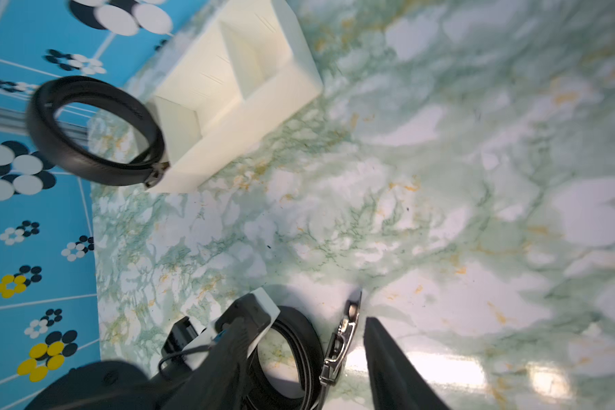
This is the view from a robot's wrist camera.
sideways and vertical correction to aim the gripper at the belt seen at (76,89)? Measure in centimeters. -> 27.5 centimetres left / 7.7 centimetres up
How far should the end effector advance along its axis to be level with the belt seen at (76,89)? Measure in centimeters. -> 24.1 centimetres
